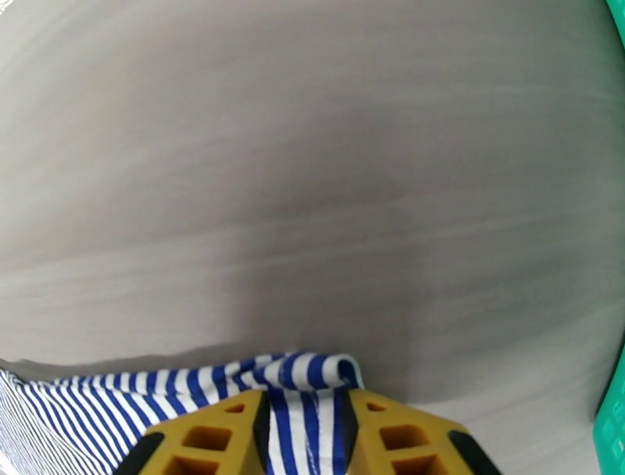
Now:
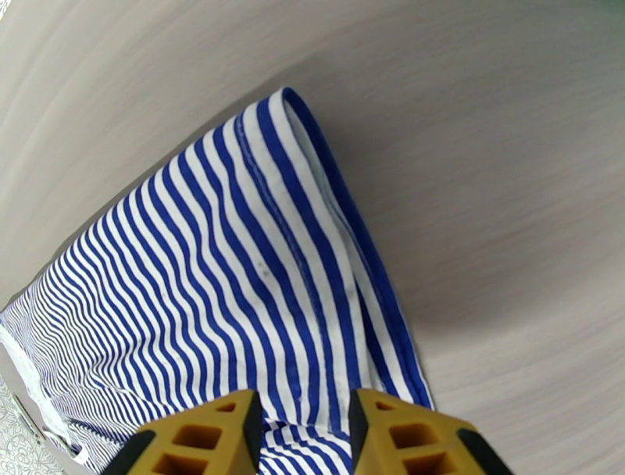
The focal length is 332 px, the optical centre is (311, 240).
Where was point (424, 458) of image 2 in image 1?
on the gripper
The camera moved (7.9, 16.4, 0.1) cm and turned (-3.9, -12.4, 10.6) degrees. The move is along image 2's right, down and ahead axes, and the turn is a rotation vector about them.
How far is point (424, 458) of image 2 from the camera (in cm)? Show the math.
In image 1: it moves with the camera, so can't triangulate
Depth ≈ 5.7 cm
